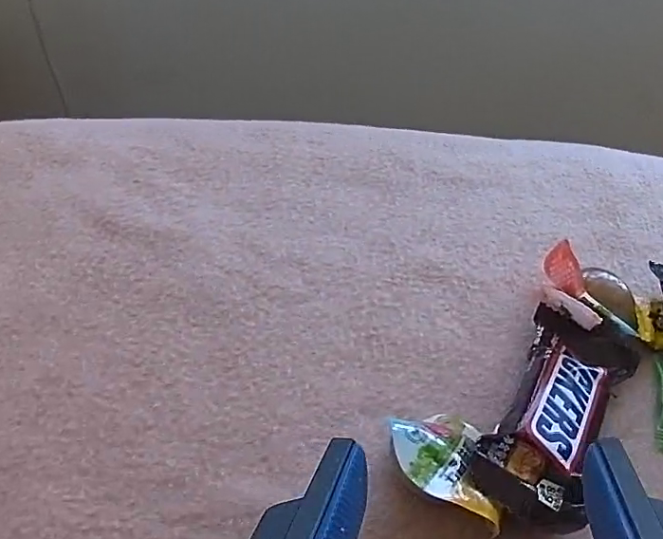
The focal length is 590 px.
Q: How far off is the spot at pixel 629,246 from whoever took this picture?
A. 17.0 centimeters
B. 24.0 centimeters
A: B. 24.0 centimeters
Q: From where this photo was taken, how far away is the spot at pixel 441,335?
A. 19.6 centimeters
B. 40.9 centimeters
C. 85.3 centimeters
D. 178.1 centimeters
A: A. 19.6 centimeters
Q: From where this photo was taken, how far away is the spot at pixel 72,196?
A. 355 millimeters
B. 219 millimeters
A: B. 219 millimeters
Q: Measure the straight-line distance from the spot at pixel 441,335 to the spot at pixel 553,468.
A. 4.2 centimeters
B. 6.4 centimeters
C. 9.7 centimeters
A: B. 6.4 centimeters
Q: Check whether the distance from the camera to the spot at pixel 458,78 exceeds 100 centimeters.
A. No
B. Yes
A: A. No
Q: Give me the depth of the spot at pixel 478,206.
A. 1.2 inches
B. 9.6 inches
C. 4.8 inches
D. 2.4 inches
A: B. 9.6 inches
